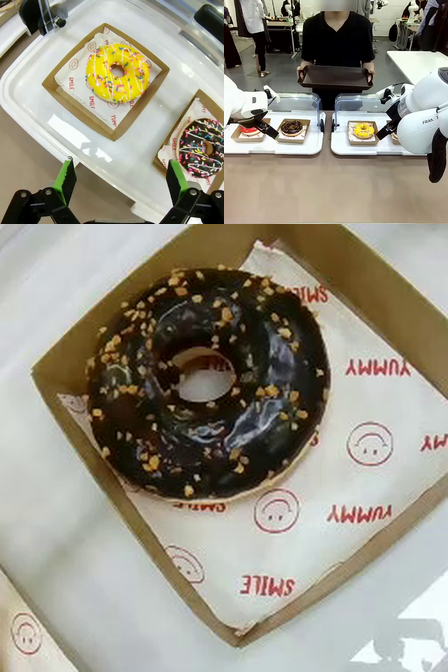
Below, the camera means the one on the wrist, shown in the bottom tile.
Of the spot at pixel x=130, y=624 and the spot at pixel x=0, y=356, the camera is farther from the spot at pixel x=0, y=356.
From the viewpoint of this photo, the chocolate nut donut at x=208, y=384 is 24 centimeters away.
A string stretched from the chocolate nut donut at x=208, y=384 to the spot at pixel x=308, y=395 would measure 4 centimeters.
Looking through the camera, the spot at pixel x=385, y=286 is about 23 centimeters away.
